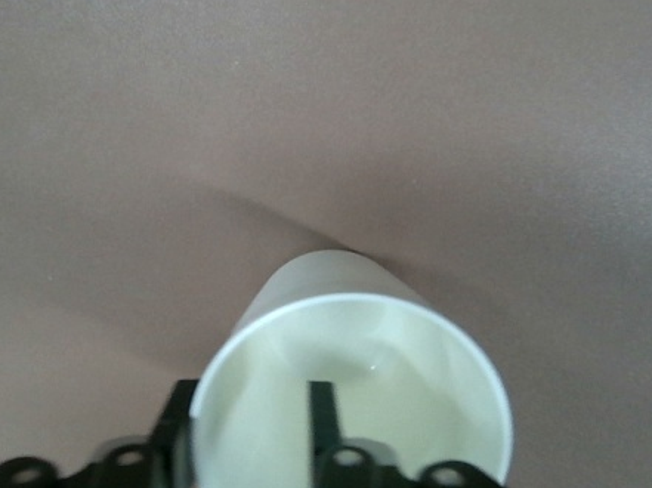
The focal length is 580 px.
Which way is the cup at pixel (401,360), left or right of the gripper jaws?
right
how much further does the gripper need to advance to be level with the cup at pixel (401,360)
40 mm
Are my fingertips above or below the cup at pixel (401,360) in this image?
below
